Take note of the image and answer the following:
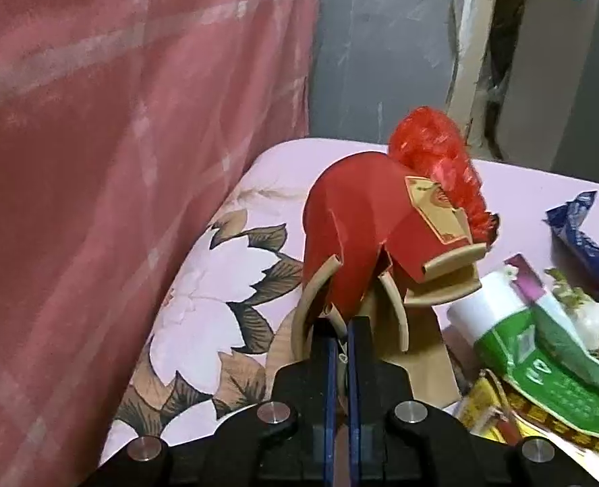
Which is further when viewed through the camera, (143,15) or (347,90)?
(347,90)

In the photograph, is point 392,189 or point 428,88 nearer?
point 392,189

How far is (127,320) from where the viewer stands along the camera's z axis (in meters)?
0.171

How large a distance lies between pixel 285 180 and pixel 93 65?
183 mm

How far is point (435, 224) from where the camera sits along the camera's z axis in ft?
0.396

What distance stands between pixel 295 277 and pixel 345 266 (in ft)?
0.312

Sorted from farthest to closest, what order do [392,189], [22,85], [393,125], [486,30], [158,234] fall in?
[393,125], [486,30], [158,234], [392,189], [22,85]

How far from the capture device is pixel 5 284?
99 millimetres

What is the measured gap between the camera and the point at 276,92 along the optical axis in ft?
1.190

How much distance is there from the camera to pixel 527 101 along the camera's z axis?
1.089m

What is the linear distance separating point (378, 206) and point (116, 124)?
100 mm

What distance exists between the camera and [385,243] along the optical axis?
0.394 ft

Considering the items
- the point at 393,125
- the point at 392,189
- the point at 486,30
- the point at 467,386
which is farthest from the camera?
the point at 393,125

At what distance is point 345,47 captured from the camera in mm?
548

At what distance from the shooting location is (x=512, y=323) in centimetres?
14.7

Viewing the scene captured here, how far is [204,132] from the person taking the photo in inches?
8.74

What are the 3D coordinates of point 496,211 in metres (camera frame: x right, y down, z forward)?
(0.139, -0.022, 0.269)

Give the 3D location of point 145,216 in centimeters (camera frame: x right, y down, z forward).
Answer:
(-6.9, -1.1, 17.7)

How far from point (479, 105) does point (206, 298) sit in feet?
4.852

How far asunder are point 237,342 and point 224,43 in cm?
16.3

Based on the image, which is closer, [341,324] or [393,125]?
[341,324]

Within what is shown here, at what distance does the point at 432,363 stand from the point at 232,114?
207mm

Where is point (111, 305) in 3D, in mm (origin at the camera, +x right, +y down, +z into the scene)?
(-78, 26, 159)
